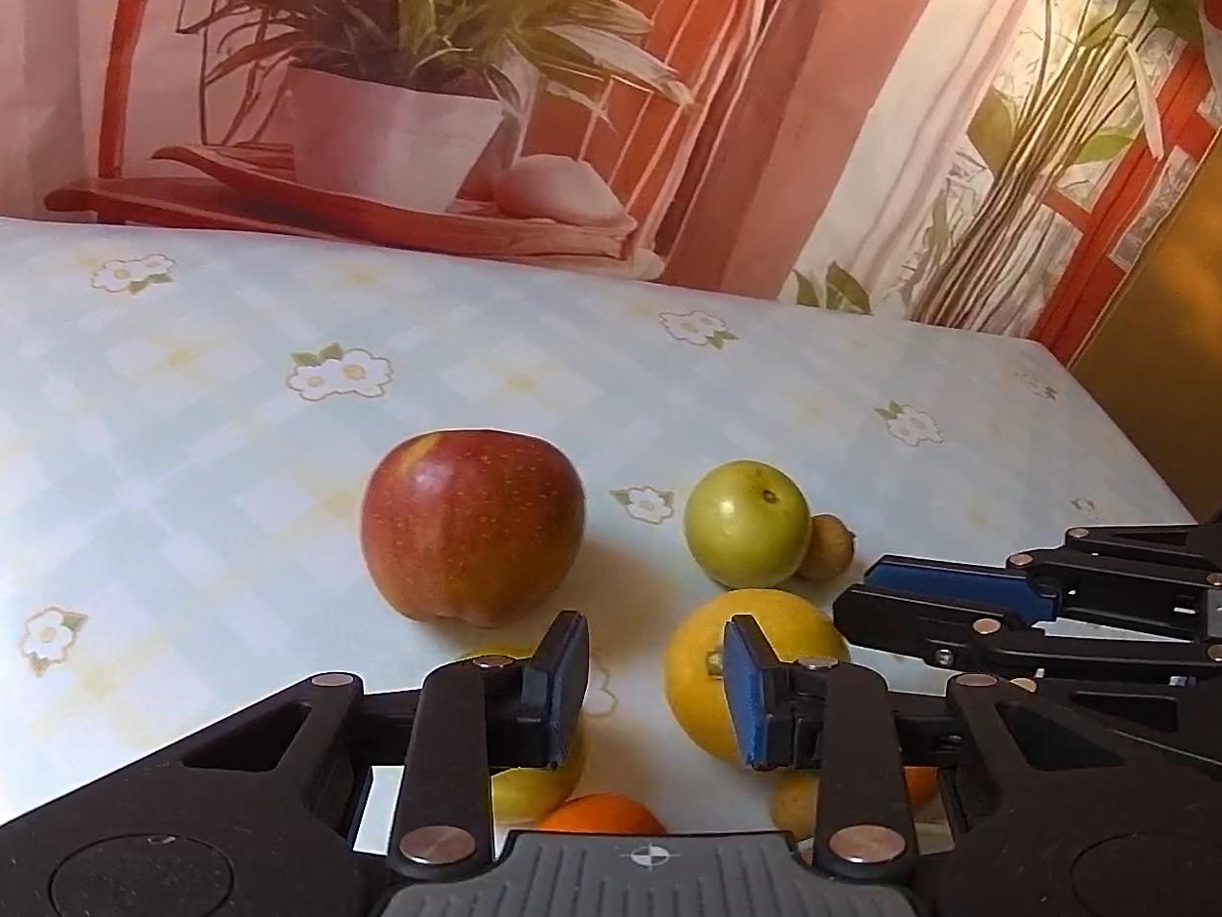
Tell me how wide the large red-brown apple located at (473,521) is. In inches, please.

2.6 in

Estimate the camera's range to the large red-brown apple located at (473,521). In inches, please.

7.6 in

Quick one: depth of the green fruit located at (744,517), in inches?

9.9 in

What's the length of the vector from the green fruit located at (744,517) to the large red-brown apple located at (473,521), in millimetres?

100 mm

